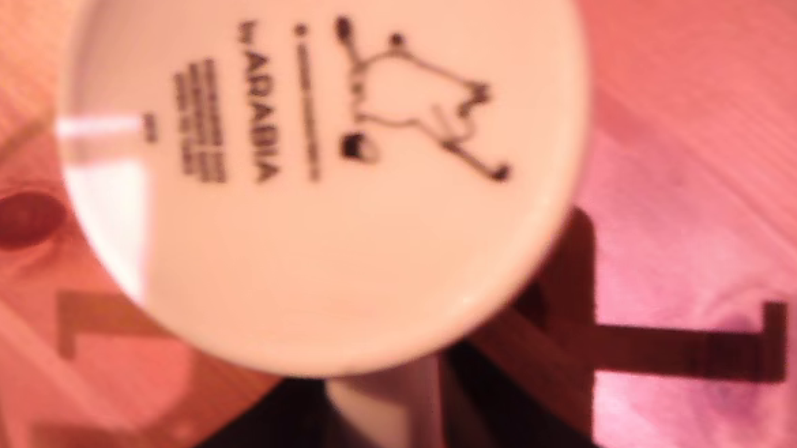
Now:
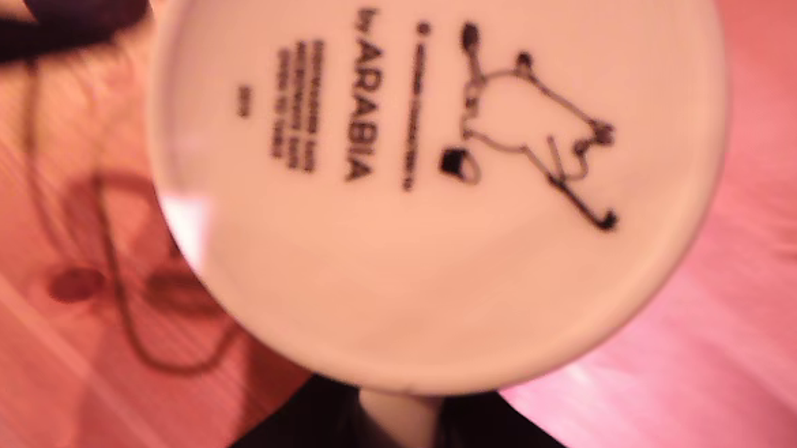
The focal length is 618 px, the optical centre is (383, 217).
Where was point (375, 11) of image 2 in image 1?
moved
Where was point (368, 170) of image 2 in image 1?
moved
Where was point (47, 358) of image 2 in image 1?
out of view
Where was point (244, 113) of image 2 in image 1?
moved
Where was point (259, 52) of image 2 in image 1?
moved
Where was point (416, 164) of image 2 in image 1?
moved
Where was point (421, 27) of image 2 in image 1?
moved
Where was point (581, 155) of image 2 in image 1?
moved
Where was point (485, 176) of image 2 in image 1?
moved
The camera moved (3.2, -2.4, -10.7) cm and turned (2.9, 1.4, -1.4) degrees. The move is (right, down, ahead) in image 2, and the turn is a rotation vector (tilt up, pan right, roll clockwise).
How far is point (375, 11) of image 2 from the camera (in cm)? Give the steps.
In image 1: it moved, so can't triangulate
Estimated depth: about 7.7 cm
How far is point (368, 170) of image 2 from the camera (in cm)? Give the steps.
In image 1: it moved, so can't triangulate
Estimated depth: about 7.8 cm
